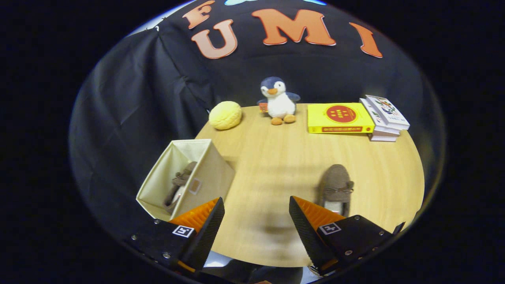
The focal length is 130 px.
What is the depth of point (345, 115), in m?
0.403
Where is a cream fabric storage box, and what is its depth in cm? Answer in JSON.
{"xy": [209, 173], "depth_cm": 29.8}
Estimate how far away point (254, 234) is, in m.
0.264
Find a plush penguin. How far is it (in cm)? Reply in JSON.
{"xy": [278, 100], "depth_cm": 48.4}
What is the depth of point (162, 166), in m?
0.348
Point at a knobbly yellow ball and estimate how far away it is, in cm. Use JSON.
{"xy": [225, 114], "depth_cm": 54.2}
